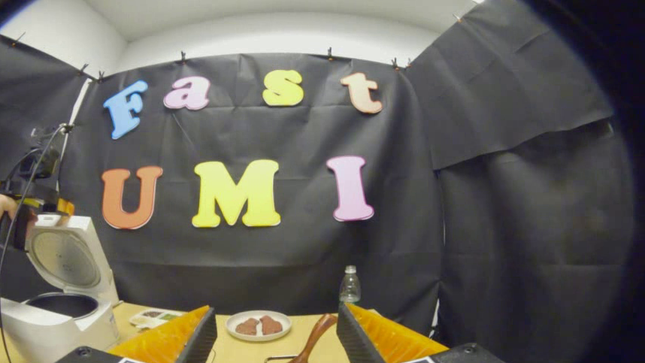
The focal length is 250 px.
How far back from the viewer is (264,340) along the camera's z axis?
0.50 meters

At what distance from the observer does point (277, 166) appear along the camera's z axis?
963 mm

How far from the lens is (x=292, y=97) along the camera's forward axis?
3.461 feet

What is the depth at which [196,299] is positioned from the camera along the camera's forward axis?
722mm

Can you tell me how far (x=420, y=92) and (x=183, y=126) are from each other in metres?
1.17

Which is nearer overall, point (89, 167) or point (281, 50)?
point (89, 167)

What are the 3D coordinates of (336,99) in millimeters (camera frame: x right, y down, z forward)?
(81, -442, 1090)

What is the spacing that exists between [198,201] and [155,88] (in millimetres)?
722

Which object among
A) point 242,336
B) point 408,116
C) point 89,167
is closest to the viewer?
point 242,336

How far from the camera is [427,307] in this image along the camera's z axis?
91.6cm

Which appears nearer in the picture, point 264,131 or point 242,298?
point 242,298

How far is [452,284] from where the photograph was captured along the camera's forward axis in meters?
0.86

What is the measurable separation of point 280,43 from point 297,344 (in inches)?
60.15

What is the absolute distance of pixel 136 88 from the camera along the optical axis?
34.39 inches

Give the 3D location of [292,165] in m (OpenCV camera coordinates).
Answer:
(-0.121, -0.073, 0.976)

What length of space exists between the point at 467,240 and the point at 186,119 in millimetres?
1321

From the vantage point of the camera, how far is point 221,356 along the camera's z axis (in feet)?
1.25

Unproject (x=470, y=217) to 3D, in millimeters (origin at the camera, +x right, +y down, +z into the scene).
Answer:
(610, 132, 835)

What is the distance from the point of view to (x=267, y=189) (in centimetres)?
92.5

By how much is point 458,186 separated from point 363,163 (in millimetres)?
434

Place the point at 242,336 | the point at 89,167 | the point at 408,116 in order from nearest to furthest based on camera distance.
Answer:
1. the point at 242,336
2. the point at 89,167
3. the point at 408,116

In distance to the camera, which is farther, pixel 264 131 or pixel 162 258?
pixel 264 131

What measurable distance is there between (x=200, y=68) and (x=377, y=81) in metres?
0.91
